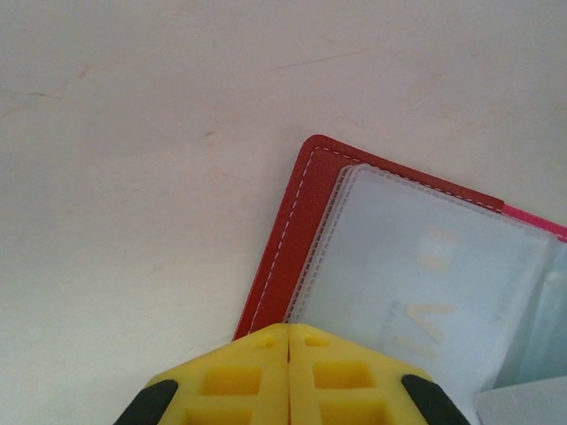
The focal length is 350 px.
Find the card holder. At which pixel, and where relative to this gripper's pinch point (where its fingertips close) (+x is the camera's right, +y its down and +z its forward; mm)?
(301,222), offset (3, -32, 2)

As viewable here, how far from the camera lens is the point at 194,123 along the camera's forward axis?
0.339 ft

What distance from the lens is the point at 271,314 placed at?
0.312 feet

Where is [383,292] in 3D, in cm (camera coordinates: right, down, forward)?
(2.6, 2.1, 9.2)

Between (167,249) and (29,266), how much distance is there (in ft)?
0.133

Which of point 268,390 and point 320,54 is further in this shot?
point 320,54

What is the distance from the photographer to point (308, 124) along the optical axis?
0.341 feet

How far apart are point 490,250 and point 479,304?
0.015 meters

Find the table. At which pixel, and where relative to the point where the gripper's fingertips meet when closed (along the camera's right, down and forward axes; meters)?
(134,133), offset (-0.046, -0.058, 0.009)

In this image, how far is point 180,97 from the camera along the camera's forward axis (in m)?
0.104

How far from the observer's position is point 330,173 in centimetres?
9.7

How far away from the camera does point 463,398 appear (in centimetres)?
9.3

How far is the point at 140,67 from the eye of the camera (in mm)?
104

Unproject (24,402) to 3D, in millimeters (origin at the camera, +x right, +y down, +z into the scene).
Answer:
(-74, 54, 98)

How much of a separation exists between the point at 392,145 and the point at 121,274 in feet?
0.289

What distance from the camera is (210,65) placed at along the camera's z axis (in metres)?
0.104

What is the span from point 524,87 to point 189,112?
0.102 m

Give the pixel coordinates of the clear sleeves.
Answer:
(416, 266)

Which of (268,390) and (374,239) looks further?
(374,239)
